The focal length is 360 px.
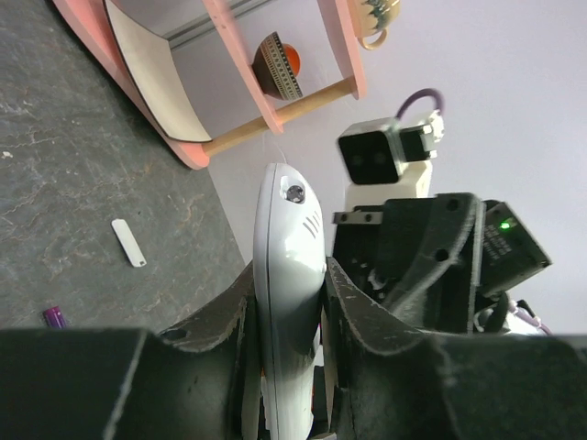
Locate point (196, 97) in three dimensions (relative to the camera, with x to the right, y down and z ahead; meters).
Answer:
(-0.238, -0.287, 0.833)

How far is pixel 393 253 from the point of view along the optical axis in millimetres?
223

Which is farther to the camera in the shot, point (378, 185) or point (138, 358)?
point (378, 185)

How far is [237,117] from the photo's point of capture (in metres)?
0.825

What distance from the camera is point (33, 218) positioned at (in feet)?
1.013

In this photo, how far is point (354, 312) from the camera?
0.091 metres

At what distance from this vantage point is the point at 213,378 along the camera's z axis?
0.056 metres

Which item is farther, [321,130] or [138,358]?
[321,130]

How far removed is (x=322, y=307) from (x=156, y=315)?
358mm

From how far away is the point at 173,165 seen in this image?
63.4 cm

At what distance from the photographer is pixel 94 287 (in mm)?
346

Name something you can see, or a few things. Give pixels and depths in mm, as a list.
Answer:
- remote control [289, 303]: 95 mm

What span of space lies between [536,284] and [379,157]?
713 millimetres

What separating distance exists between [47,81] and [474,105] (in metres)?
0.753

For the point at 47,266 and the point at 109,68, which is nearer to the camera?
the point at 47,266

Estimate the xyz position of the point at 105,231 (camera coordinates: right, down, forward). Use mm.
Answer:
(-213, 12, 394)

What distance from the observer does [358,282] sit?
0.812ft

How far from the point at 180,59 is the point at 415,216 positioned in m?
0.798
